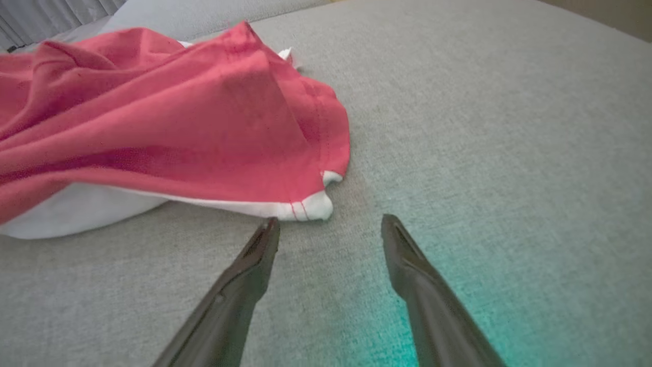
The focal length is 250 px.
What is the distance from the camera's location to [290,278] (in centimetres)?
11.3

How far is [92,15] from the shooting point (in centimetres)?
248.1

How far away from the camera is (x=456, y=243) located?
0.373ft

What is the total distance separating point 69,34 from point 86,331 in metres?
3.735

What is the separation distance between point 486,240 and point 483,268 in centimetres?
1.3

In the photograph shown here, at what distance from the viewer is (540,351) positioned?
0.285ft

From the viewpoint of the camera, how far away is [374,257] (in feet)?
0.375

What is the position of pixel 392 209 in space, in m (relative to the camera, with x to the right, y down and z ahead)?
(0.032, 0.003, 0.123)

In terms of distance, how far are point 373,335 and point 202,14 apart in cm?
60.1

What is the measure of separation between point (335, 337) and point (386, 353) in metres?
0.020

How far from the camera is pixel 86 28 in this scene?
7.649 ft

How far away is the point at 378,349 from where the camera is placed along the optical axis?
0.312ft

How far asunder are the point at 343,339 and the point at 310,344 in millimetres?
13

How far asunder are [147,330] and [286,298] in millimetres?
58

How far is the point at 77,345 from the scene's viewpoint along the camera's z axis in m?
0.104

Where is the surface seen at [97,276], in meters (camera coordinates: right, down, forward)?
(-0.110, 0.034, 0.117)

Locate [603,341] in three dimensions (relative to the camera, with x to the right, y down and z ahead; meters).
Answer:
(0.097, 0.048, 0.083)

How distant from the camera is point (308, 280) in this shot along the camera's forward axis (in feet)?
0.365
